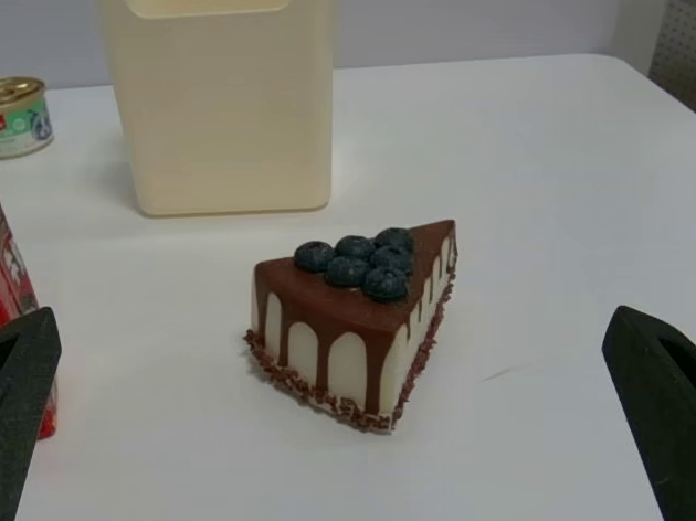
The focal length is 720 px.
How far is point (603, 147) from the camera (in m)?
0.463
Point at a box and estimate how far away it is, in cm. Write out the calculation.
Location: (219, 85)
Edges: (114, 88), (331, 88)
Span in pixels = 331 − 114 = 217 px
Actual span ≈ 11.3 cm
Depth = focal length × actual span ÷ span in pixels = 720 × 11.3 ÷ 217 = 37.5 cm
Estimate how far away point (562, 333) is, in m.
0.311
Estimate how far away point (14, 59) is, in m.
0.609
